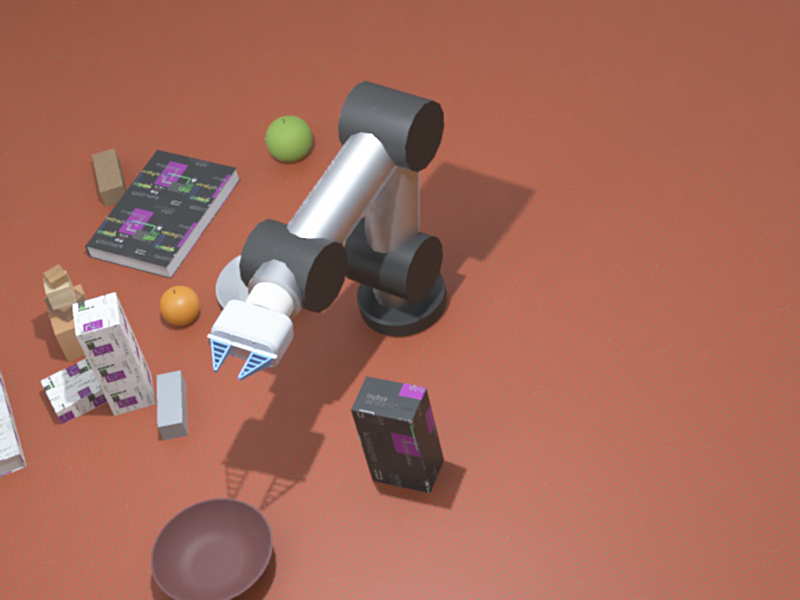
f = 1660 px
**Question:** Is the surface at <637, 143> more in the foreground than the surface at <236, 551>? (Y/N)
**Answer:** N

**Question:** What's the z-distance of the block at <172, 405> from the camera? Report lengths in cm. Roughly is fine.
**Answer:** roughly 254 centimetres

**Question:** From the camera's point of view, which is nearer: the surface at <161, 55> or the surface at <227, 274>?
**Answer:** the surface at <227, 274>

